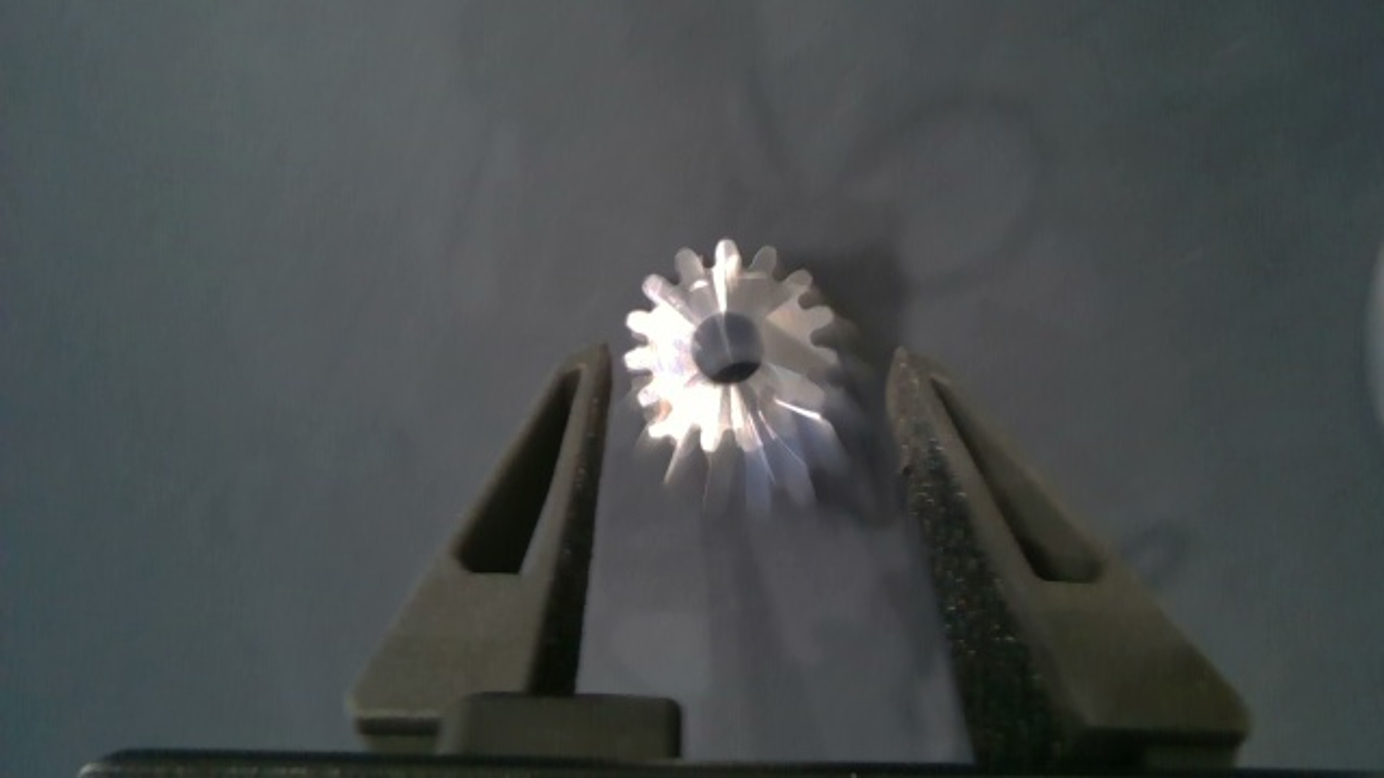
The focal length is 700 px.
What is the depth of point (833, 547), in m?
0.202
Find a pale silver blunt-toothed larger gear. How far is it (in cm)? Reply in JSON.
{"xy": [727, 364], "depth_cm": 15.8}
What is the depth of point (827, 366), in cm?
16.6
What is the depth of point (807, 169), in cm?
19.0
